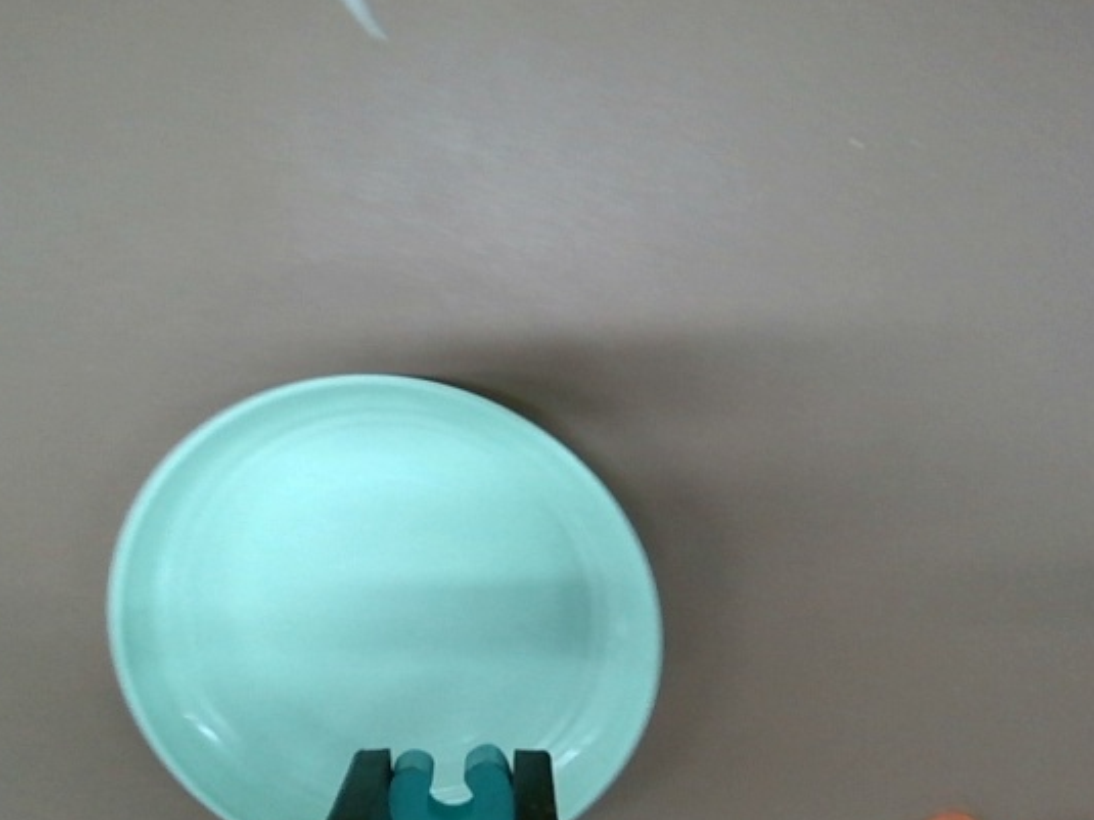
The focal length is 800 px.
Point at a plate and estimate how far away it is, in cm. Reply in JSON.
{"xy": [367, 563], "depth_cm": 29.7}
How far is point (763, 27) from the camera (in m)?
0.249
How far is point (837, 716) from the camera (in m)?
0.314
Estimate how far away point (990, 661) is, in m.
0.306
